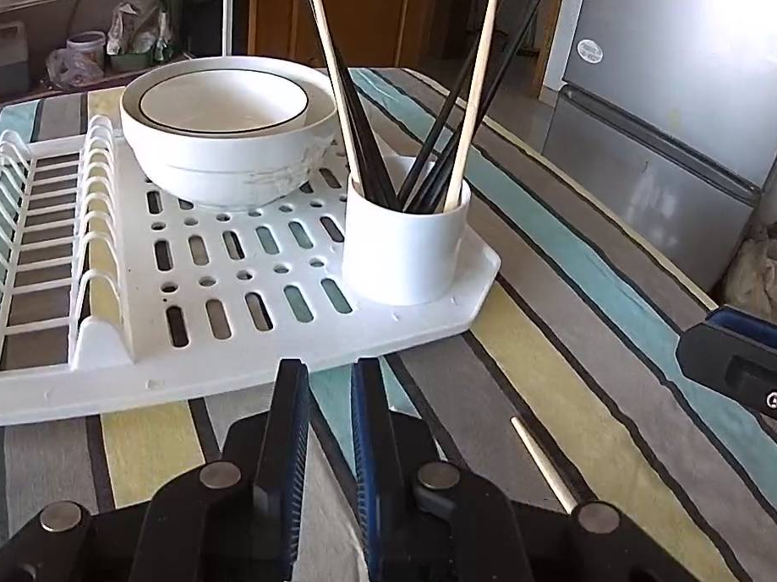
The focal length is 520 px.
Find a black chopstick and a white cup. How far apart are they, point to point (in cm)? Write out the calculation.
Black chopstick: at (427, 199), depth ≈ 29.0 cm
White cup: at (394, 256), depth ≈ 27.2 cm
Offset across the image ≈ 3.8 cm
Depth offset = 29.0 - 27.2 = 1.8 cm
Distance = sqrt(offset across the image^2 + depth offset^2) = sqrt(3.8^2 + 1.8^2) = 4.2 cm
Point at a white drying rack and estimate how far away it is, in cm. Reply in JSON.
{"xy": [46, 283], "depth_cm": 27.8}
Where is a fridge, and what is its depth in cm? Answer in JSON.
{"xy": [676, 119], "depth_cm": 80.2}
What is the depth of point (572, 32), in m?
2.572
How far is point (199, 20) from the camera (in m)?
1.553
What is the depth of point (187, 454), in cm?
21.2
